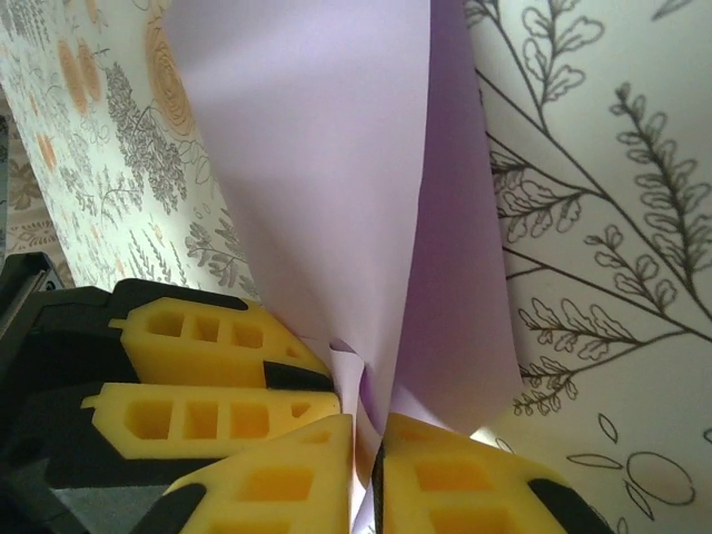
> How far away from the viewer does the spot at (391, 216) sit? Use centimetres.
About 9 centimetres
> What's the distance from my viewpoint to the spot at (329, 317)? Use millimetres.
About 121 millimetres
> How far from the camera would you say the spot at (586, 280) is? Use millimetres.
About 66 millimetres
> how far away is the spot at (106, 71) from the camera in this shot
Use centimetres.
About 20 centimetres
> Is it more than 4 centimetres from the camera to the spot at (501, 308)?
Yep
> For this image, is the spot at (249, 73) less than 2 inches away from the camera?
Nope
